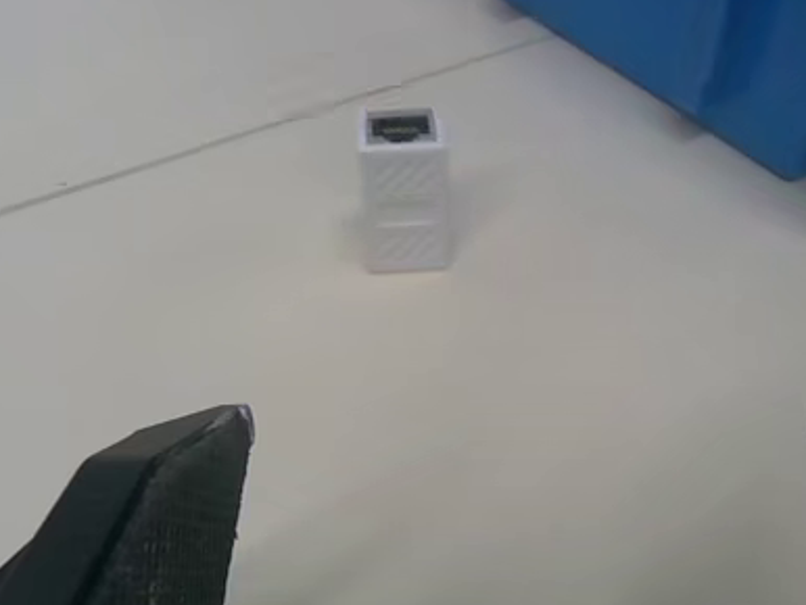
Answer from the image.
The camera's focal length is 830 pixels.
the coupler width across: 1.9cm
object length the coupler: 3.7cm
